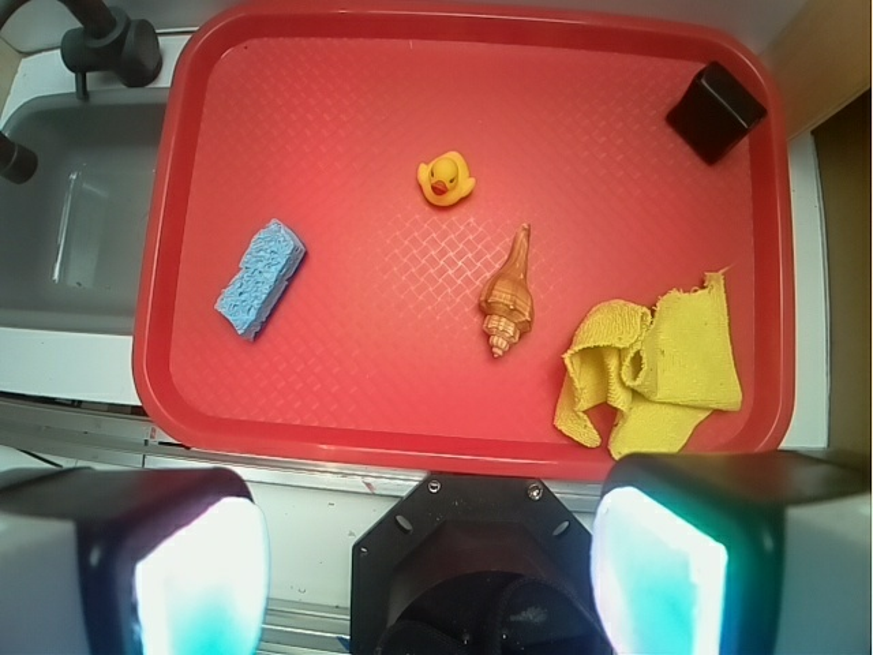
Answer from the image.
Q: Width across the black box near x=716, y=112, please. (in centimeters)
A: 4.7 cm
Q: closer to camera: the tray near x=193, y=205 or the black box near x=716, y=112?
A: the black box
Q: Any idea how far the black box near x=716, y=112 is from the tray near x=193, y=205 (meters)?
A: 0.346 m
